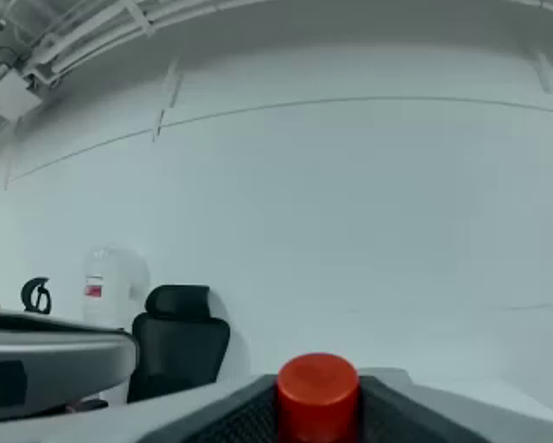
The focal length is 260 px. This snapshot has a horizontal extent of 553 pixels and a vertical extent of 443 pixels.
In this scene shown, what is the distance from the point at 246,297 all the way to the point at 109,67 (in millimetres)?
2624

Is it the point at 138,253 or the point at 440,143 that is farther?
the point at 138,253

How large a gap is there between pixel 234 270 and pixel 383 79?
52.12 inches

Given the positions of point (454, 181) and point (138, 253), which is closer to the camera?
point (454, 181)

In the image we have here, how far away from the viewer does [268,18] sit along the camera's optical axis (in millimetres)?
1748

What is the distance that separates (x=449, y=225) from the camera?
1.008 m

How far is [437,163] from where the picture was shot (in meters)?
1.097

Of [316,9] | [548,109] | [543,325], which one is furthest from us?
[316,9]

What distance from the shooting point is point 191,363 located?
106.0cm

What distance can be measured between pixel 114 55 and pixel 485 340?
3.684 meters

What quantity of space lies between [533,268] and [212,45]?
2.491 m

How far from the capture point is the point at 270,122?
4.710 ft

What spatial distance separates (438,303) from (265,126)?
126.6cm

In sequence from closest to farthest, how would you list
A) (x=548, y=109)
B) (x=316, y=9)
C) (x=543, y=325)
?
(x=543, y=325) < (x=548, y=109) < (x=316, y=9)

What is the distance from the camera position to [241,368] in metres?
1.123

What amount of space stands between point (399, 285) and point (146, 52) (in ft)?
8.877

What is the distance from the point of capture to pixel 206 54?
180.2 cm

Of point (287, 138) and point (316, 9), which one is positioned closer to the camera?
point (287, 138)

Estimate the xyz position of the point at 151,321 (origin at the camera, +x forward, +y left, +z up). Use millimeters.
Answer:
(1182, 618, -474)

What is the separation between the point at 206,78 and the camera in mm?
1716

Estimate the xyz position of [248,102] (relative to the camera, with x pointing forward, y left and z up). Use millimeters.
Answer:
(1529, 184, 720)

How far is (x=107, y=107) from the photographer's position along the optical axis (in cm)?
200.7

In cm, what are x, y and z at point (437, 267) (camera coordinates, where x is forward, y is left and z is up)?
(98.0, -69.5, -19.3)
